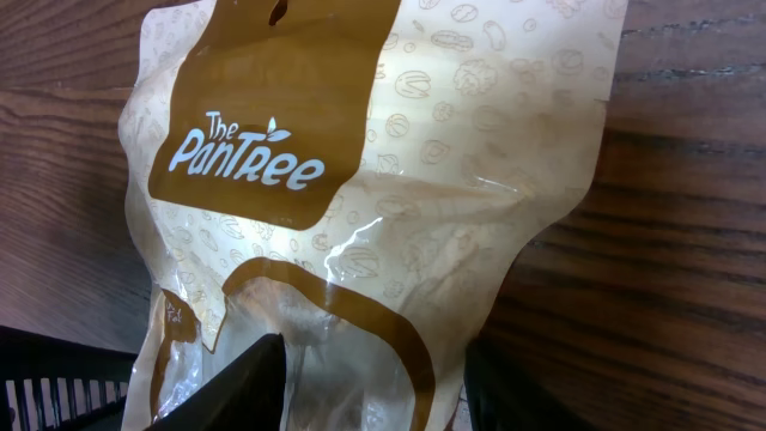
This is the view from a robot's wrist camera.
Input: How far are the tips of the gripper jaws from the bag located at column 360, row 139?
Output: around 5.2 centimeters
